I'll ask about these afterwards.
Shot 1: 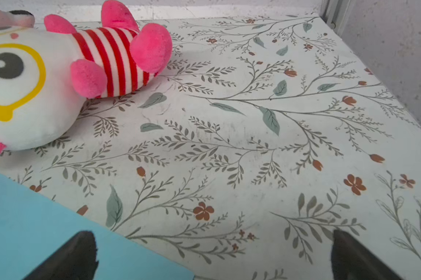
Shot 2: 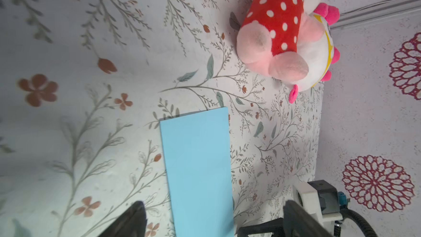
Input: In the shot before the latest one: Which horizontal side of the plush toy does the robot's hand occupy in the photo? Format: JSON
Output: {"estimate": "right"}
